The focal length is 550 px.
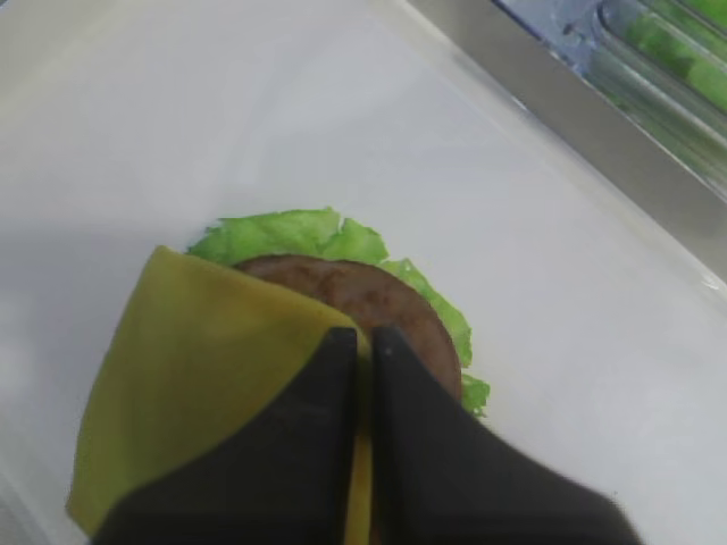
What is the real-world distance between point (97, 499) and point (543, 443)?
0.442 ft

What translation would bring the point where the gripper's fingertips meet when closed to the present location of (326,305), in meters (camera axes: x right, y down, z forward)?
(-0.010, -0.012, 0.021)

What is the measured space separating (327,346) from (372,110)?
13.1 centimetres

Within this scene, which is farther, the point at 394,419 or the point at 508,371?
the point at 508,371

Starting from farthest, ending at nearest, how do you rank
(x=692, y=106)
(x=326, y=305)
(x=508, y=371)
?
(x=508, y=371) > (x=692, y=106) > (x=326, y=305)

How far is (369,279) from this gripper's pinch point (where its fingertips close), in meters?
0.04

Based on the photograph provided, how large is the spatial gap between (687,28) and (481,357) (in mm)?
116

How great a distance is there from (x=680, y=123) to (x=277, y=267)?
132 millimetres

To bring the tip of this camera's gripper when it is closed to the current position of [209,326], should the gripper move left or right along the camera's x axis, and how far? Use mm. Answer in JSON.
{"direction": "left", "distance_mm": 40}

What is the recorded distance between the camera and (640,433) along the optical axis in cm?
18.5

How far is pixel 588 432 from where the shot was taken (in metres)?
0.19

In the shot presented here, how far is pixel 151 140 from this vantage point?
21.9cm

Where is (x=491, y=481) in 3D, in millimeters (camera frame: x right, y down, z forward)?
(14, 25, 61)

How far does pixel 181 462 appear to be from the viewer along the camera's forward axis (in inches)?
5.37

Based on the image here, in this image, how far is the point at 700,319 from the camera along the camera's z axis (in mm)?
189

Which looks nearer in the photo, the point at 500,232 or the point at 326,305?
the point at 326,305

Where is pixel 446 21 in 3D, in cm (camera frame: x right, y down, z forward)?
(3.0, -8.9, 21.2)

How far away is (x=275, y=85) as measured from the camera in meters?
0.22

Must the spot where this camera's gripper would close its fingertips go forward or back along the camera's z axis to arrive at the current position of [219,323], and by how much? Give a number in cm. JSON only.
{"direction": "forward", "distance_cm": 2.0}

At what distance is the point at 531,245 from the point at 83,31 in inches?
7.77

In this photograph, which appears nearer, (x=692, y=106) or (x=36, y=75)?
(x=692, y=106)

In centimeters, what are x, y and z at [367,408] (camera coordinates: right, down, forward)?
(0.0, 3.4, 12.2)

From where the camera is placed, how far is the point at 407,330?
0.499 ft

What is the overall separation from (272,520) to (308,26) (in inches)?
8.21

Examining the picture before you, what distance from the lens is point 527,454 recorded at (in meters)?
0.19

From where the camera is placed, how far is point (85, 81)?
0.23 metres

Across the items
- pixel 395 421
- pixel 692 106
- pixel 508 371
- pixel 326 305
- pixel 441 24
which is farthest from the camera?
pixel 441 24
